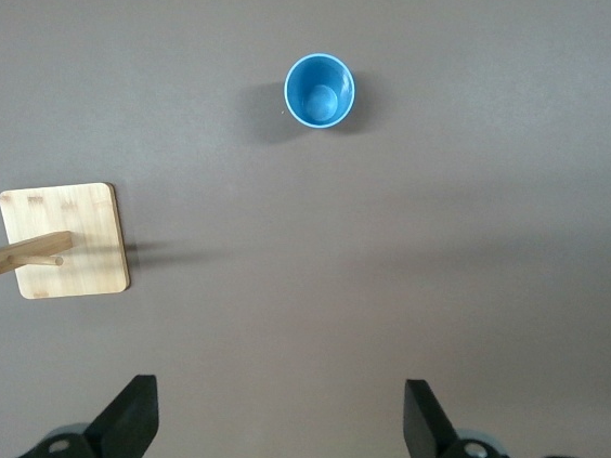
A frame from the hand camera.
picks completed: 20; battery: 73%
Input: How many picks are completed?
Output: 20 picks are completed.
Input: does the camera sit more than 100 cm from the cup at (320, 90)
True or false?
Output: false
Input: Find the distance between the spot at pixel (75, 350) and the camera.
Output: 63.3 cm
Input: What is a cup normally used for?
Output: It is normally used for holding drinks.
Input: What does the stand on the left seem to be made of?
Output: It seems to be made of light-coloured wood.
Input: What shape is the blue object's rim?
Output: The rim is round.
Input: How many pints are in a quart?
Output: There are 2 pints in a quart.
